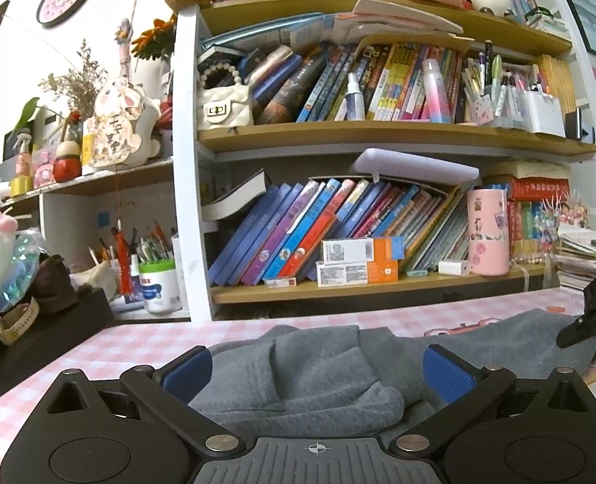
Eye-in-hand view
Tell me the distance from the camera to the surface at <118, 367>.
34.5 centimeters.
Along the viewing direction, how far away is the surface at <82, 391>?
6.9 centimeters.
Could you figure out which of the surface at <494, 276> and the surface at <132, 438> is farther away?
The surface at <494, 276>.
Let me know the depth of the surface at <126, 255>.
55.0 centimeters.
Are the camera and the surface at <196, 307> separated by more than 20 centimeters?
Yep.
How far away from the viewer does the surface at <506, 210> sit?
51.1 centimeters.
